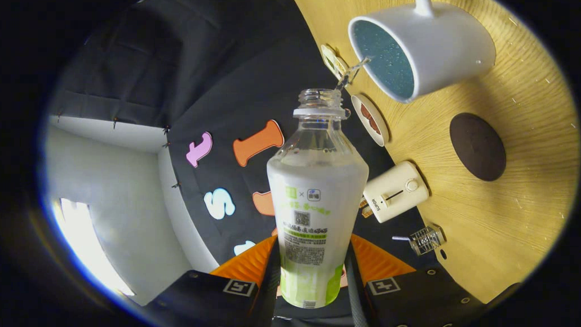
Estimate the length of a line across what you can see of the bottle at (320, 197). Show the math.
Real size ≈ 4.9 cm
Edges: (273, 203), (362, 192)
Apparent size = √((362 − 273)² + (203 − 192)²) = 90 px
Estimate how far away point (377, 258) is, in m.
0.098
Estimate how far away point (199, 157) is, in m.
1.083
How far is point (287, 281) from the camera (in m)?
0.112
